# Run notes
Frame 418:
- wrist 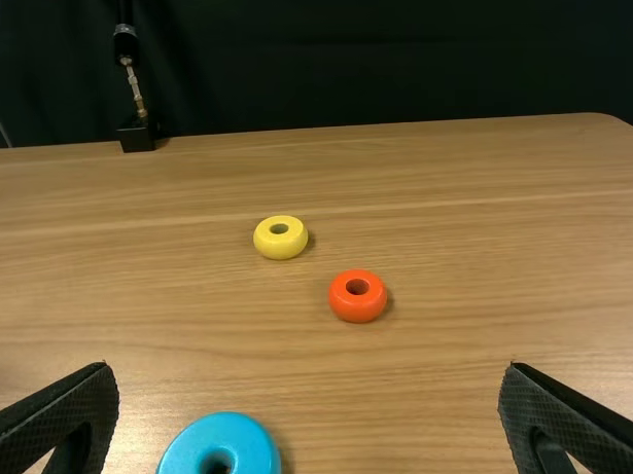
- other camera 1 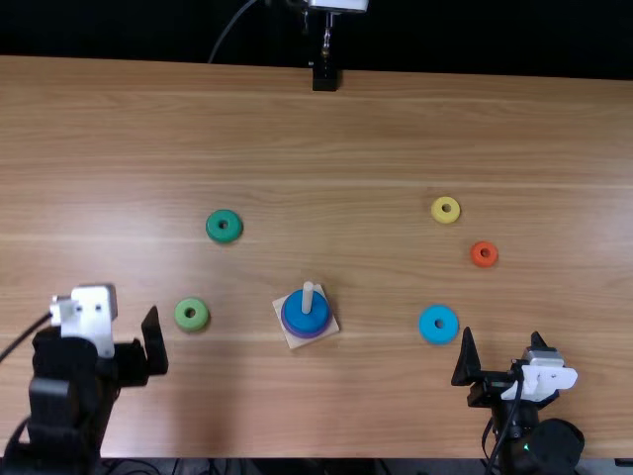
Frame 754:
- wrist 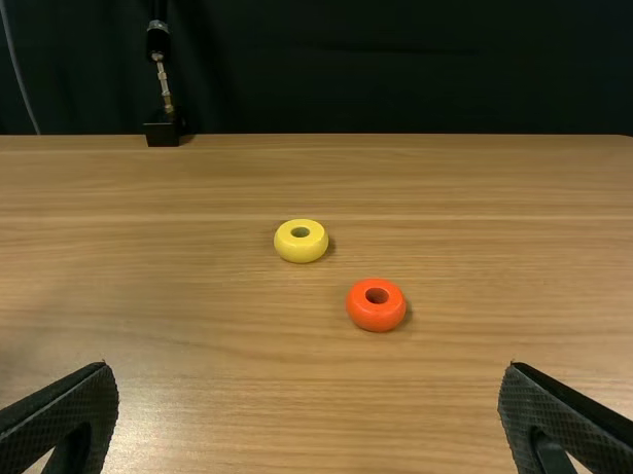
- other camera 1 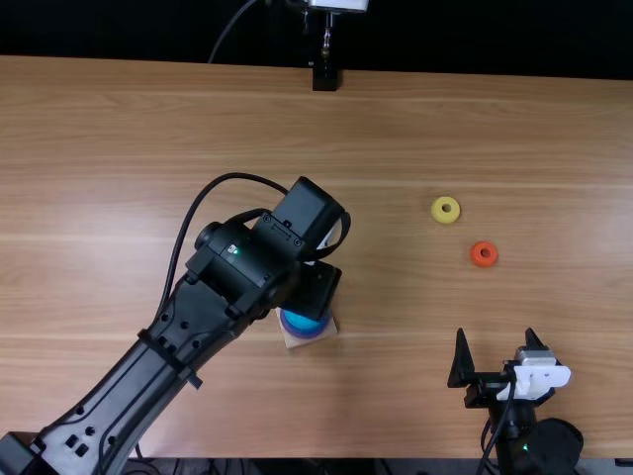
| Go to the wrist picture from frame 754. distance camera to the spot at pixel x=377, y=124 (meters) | 0.71 |
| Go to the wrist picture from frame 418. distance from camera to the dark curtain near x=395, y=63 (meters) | 0.66 |
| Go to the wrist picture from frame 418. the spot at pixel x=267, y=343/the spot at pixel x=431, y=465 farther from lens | spot at pixel x=267, y=343 |
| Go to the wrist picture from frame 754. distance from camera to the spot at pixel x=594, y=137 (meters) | 0.59 |
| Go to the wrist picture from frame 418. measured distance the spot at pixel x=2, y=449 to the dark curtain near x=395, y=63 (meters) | 0.70 |
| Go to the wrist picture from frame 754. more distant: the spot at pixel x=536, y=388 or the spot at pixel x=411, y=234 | spot at pixel x=411, y=234 |
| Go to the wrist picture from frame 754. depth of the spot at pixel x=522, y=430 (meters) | 0.09 |
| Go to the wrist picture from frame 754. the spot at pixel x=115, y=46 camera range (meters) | 0.65 |
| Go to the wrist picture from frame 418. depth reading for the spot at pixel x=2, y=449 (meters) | 0.06 |
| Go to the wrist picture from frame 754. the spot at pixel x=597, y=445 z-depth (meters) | 0.06 |
